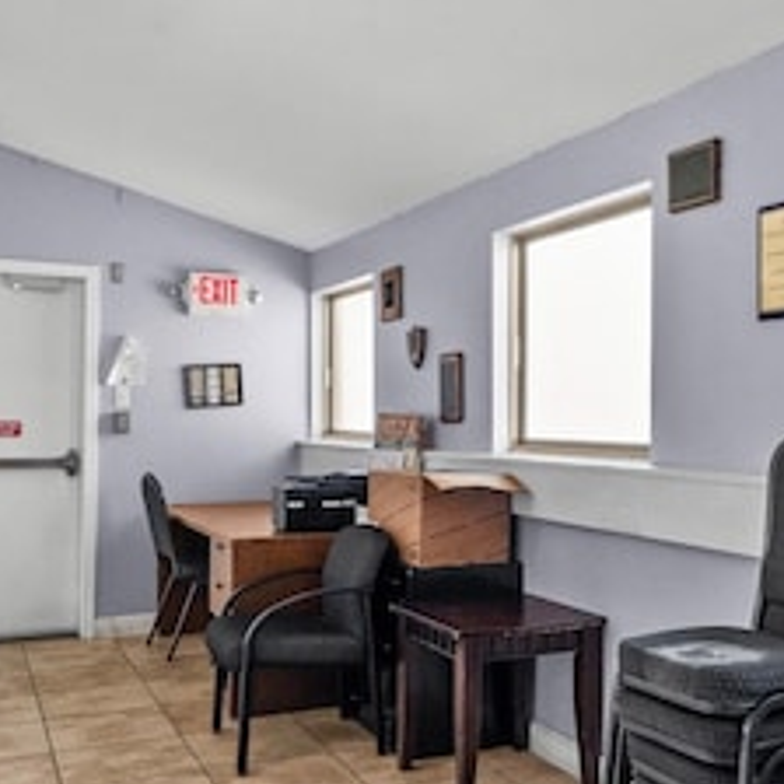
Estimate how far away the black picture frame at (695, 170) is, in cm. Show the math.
Opposite edges: (696, 141), (696, 210)
True size ≈ 20.9 cm
Size in the image = 210 - 141 = 69 px
Focal length ≈ 1060 px
Depth = focal length · true size / size in the image = 1060 · 20.9 / 69 = 321.1 cm
